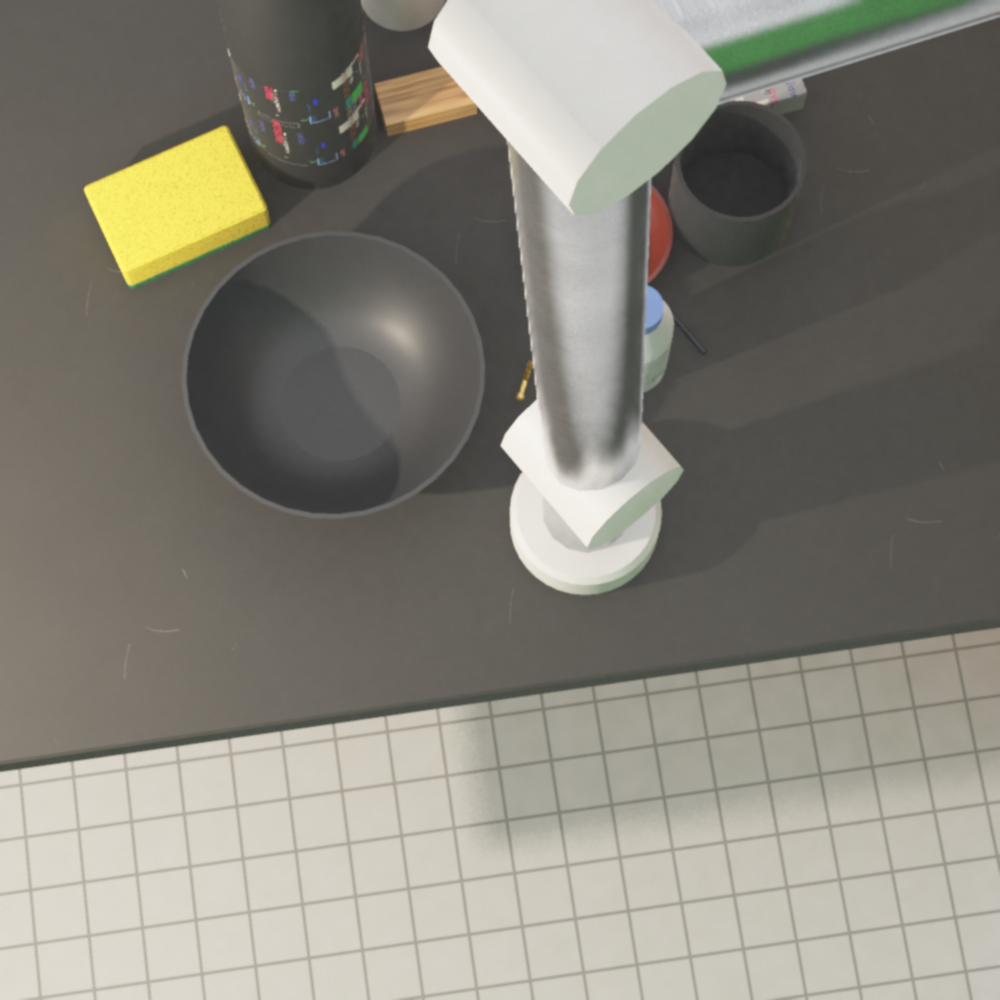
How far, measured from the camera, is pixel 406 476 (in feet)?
5.12

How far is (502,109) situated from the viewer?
861 millimetres

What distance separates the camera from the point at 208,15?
168.1 centimetres

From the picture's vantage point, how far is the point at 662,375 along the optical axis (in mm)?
1602

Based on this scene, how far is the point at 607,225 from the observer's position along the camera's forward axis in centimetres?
96.6

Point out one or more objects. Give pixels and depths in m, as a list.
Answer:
- sponge (178,207): 1.604 m

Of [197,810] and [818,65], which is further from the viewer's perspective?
[197,810]

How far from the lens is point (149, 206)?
5.262ft

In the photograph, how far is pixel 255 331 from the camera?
159.2 centimetres

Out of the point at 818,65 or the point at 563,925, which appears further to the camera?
the point at 563,925

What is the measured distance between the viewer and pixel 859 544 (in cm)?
157.5

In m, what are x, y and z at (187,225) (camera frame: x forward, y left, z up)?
(1.600, 0.210, 0.185)

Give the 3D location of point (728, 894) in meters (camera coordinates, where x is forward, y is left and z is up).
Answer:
(2.241, -0.215, -0.372)

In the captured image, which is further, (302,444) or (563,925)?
(563,925)

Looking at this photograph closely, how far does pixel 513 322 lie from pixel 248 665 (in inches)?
11.58

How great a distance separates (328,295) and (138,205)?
0.467 feet

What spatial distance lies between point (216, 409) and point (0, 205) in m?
0.23

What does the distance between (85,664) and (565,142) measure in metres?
0.80
